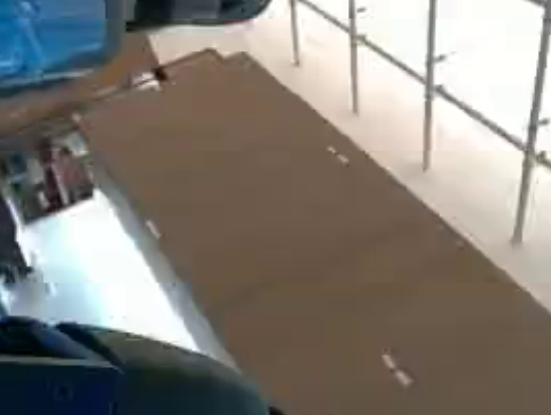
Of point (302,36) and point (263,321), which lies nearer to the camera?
point (263,321)

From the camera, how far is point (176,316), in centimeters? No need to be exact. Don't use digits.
two hundred ninety-four centimetres

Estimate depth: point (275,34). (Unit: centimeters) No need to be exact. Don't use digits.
four hundred fifty-six centimetres

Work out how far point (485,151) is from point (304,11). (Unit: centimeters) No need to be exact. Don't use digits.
one hundred thirty-one centimetres

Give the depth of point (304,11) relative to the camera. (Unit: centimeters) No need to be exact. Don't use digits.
four hundred thirty-six centimetres

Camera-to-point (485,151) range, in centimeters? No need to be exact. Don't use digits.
three hundred sixty-two centimetres

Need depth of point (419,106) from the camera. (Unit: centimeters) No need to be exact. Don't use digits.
three hundred eighty-nine centimetres

